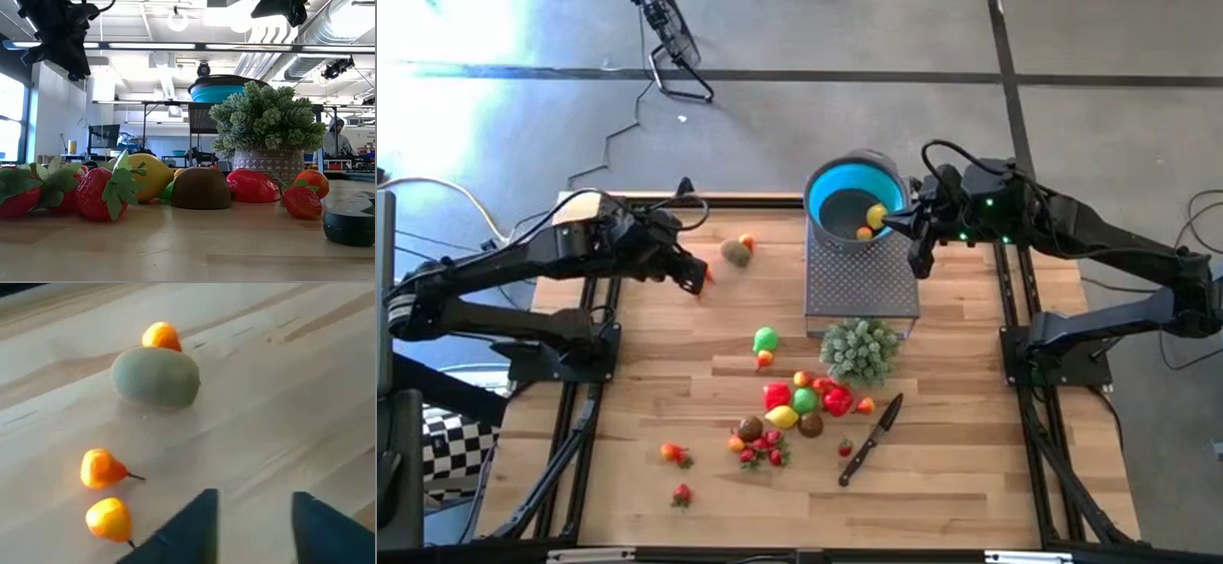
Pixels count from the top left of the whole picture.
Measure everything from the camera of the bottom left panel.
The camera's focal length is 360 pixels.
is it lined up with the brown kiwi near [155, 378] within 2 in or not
No.

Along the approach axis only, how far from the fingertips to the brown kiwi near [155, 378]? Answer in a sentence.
The remaining forward travel before the fingers are even with the brown kiwi near [155, 378] is 17.8 cm.

